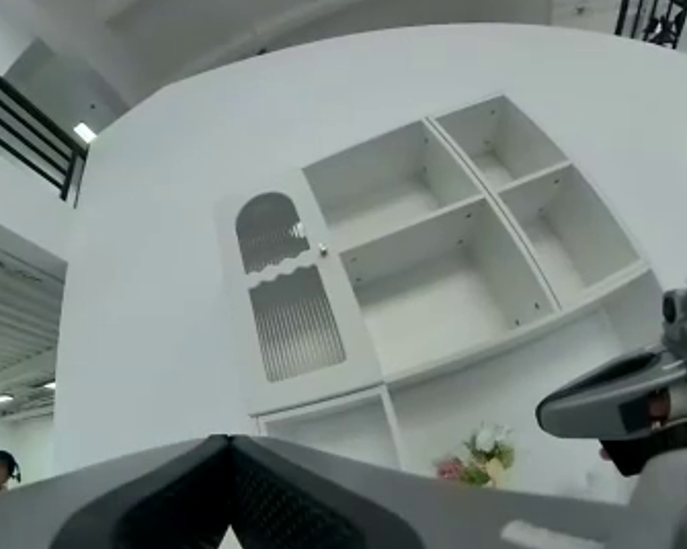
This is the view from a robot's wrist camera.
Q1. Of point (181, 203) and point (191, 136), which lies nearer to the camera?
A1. point (181, 203)

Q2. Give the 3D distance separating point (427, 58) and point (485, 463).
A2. about 156 cm

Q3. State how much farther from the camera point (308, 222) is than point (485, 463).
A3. about 23 cm

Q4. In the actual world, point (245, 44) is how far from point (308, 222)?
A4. about 419 cm

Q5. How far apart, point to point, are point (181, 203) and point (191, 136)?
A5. about 49 cm

